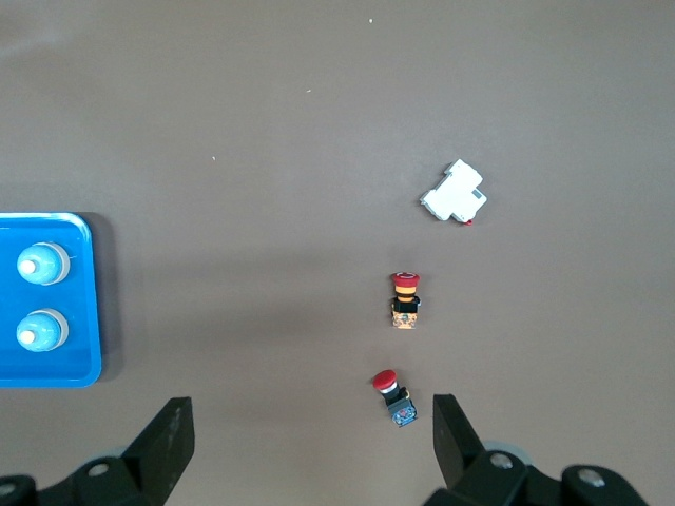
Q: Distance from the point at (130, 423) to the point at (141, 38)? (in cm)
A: Approximately 58.5 cm.
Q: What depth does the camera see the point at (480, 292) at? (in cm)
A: Approximately 60.2 cm.
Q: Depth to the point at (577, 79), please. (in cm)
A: Approximately 56.1 cm.
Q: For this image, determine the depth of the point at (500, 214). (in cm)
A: Approximately 58.7 cm.
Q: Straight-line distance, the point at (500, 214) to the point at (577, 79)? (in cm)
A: Approximately 21.1 cm.
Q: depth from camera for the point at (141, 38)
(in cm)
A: Approximately 57.4 cm.
